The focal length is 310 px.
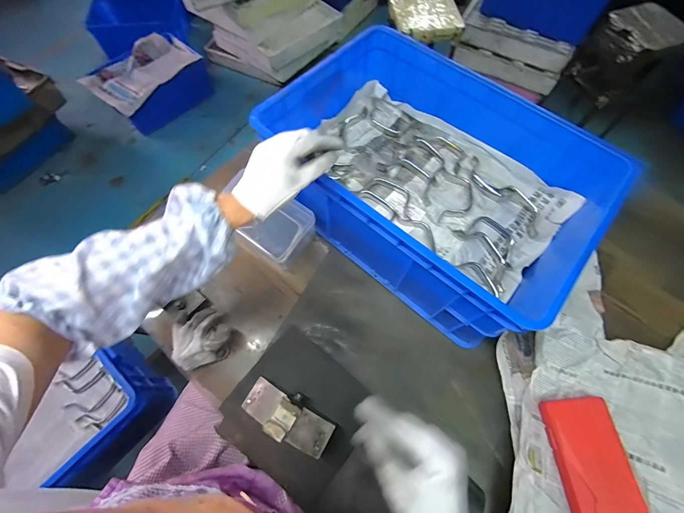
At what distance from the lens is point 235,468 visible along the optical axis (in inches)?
19.27

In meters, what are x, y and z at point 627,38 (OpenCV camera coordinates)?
(1.223, -0.937, 1.314)

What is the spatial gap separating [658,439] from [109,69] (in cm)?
255.1

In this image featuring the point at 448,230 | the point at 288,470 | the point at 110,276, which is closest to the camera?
the point at 110,276

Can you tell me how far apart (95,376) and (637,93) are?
243.1 centimetres

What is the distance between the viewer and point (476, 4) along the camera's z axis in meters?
1.66

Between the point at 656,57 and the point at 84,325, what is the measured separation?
210.6 cm

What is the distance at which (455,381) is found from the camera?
535 mm

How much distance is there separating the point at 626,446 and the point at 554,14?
6.275 ft

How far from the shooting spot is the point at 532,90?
5.219 ft

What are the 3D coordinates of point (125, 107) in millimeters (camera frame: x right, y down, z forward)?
(-1168, -802, 1653)

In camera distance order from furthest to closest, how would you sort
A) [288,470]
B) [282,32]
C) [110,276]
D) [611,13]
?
[282,32], [611,13], [288,470], [110,276]

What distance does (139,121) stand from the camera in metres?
1.69

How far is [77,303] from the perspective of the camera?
0.29 meters

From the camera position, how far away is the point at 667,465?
453mm

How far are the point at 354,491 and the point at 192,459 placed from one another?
0.28m

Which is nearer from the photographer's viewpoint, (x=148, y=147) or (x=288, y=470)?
(x=288, y=470)

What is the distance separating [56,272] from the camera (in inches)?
12.23

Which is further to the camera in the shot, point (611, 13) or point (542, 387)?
point (611, 13)

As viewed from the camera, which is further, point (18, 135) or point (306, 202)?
point (18, 135)

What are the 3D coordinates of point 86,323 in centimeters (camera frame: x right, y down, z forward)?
(-25.4, 6.7, 30.5)

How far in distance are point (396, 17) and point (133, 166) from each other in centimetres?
158.0

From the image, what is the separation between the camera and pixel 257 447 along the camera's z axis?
0.49 meters
